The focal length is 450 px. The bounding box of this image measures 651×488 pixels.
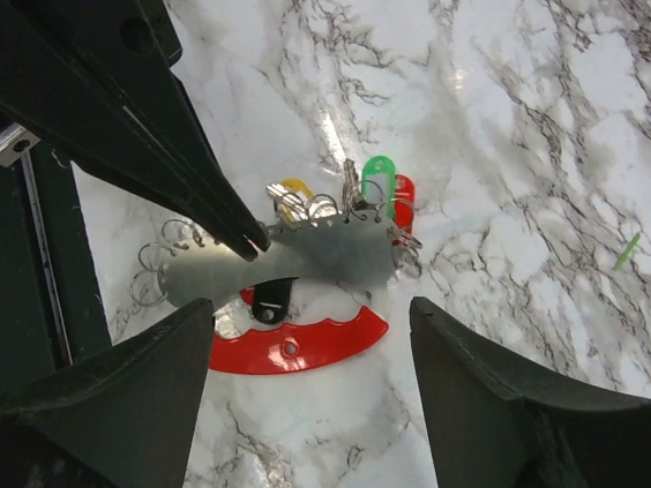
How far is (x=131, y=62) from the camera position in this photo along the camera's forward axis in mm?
118

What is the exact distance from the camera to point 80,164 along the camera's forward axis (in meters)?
0.165

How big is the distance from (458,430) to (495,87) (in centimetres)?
26.4

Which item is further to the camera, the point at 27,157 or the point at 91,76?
the point at 27,157

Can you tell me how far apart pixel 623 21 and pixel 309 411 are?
32.6 cm

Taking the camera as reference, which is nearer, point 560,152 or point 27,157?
point 560,152

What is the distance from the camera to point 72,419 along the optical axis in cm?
6.7

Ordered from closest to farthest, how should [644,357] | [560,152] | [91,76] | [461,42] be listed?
[91,76], [644,357], [560,152], [461,42]

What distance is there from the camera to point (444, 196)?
286 mm

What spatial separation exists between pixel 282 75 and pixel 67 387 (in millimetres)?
272

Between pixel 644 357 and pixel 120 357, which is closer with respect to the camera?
pixel 120 357

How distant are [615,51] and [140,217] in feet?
1.092

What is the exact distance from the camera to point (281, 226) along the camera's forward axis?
28.0 cm

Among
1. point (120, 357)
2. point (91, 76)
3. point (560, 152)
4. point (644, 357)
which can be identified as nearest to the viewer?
point (120, 357)

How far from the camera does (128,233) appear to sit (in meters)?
0.296

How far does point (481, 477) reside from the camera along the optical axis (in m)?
0.080

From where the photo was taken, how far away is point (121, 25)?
113 millimetres

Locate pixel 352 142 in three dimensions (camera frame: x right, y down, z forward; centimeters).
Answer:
(1.8, -6.6, 29.8)

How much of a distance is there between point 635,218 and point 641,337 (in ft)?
0.236

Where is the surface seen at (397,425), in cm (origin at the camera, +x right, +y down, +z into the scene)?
(4.2, 10.5, 26.0)

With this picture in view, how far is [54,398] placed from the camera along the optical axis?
72 mm

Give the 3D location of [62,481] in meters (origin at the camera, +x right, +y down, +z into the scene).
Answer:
(-0.038, 0.035, 0.065)

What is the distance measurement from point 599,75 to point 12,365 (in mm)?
423
